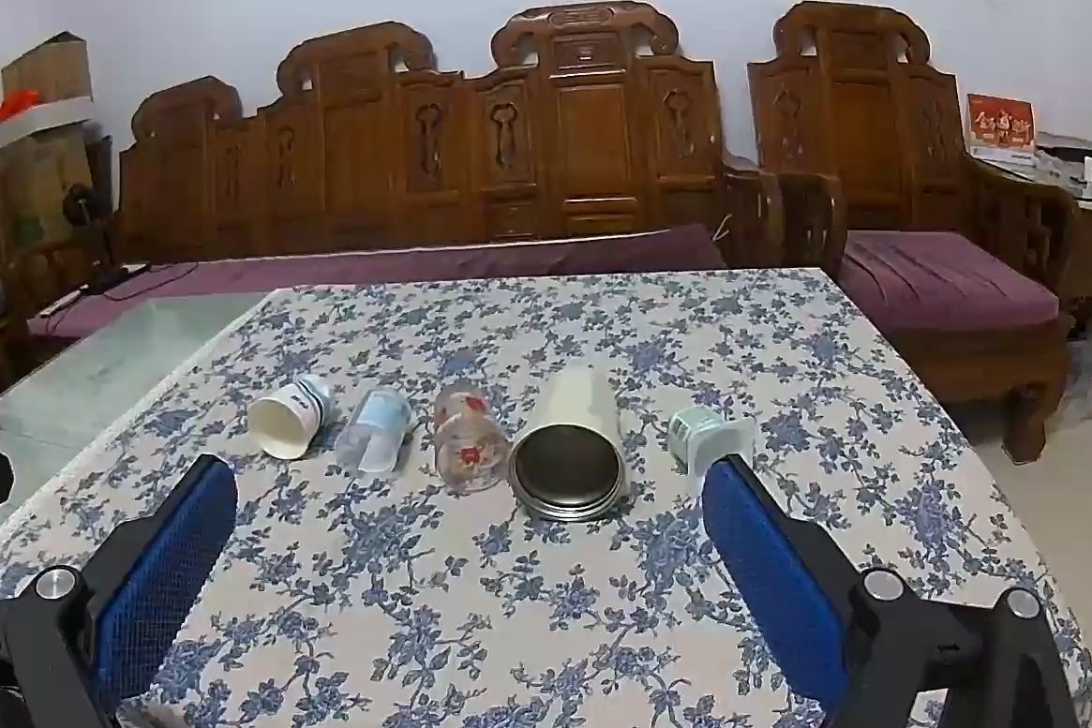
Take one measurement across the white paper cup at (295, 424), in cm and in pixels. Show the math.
Actual size ≈ 6.7 cm
Edge pixels: (277, 389), (309, 450)
Size in pixels = √((309 − 277)² + (450 − 389)²) = 69 px
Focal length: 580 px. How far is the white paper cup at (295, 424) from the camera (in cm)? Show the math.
Distance from the camera = focal length × actual size / size in pixels = 580 × 6.7 / 69 = 56.3 cm
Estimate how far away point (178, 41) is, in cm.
175.7
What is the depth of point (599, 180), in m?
1.504
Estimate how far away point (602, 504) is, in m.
0.424
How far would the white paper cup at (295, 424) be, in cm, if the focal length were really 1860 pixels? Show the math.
Distance from the camera = focal length × actual size / size in pixels = 1860 × 6.7 / 69 = 180.6 cm
